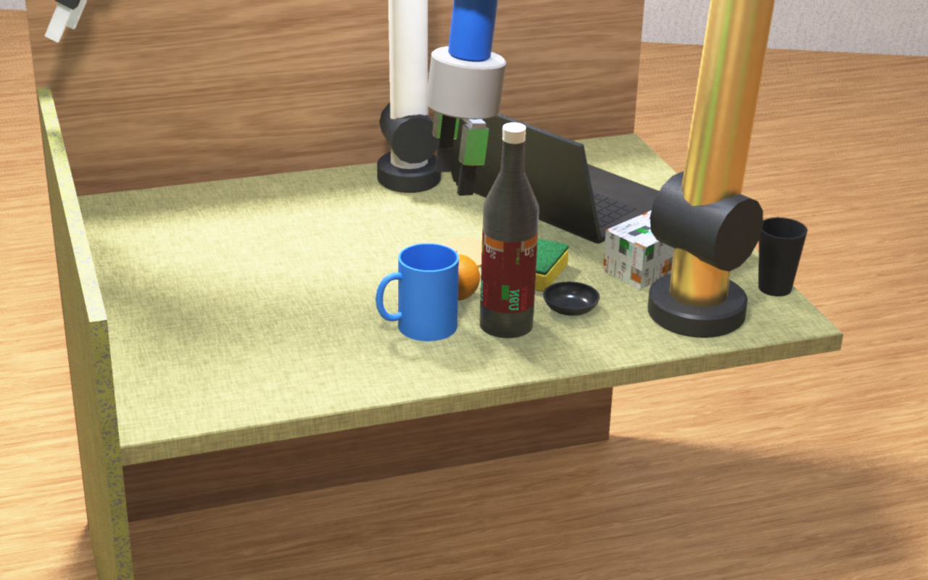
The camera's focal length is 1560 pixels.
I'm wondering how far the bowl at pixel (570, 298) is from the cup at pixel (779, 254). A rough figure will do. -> Just about 0.3m.
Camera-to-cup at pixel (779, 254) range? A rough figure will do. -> Close to 2.2m.
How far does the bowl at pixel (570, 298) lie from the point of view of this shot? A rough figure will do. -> Estimated at 2.3m.
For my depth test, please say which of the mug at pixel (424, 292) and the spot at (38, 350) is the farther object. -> The spot at (38, 350) lies farther out.
